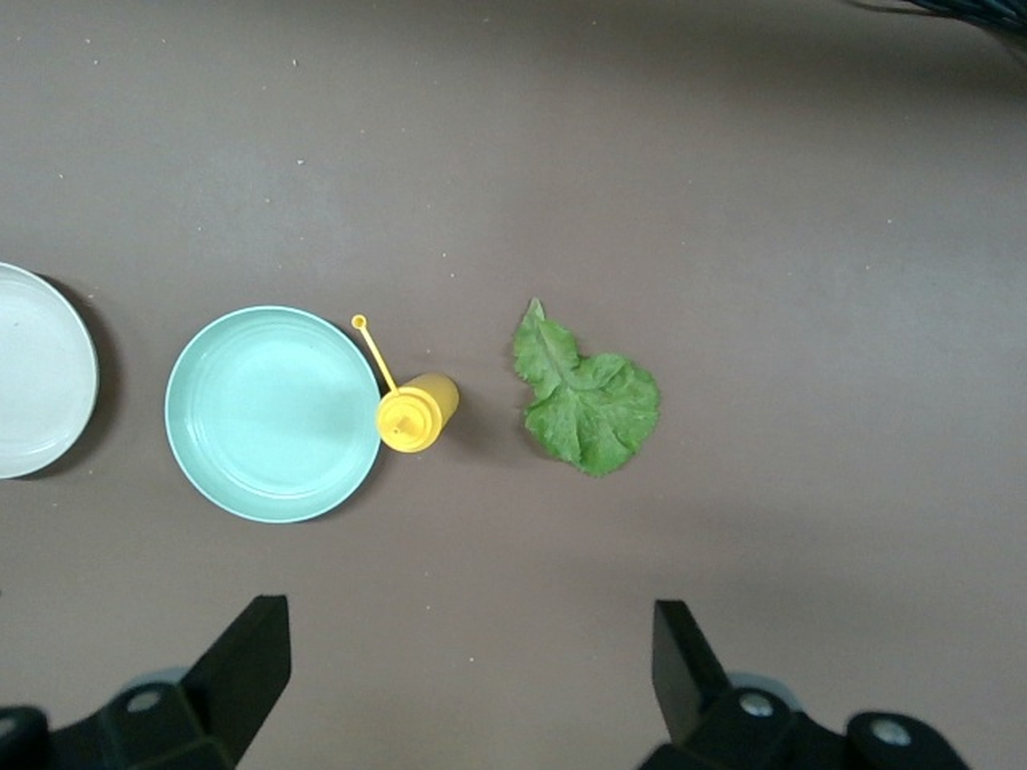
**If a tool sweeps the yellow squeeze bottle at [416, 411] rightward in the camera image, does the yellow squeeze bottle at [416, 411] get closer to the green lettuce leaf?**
yes

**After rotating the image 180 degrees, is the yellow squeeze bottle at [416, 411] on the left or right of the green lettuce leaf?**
right

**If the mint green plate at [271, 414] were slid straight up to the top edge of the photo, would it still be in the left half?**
yes

